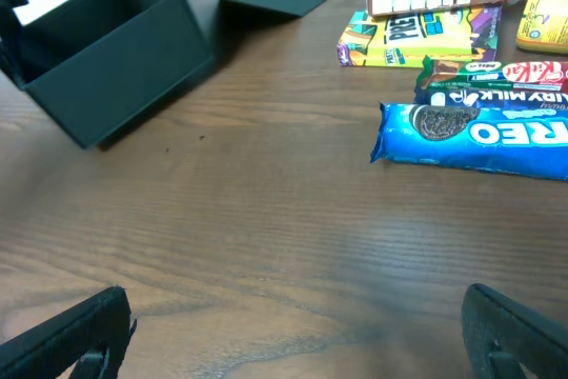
### Is the blue cookie packet at x=563, y=145 less than 10 centimetres from where the fingers end?
no

